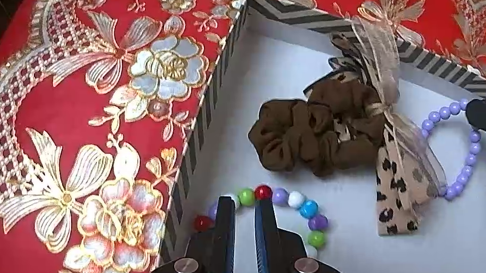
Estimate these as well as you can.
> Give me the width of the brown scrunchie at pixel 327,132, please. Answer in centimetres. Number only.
4.9
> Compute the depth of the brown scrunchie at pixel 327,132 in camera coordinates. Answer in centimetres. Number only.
16.8
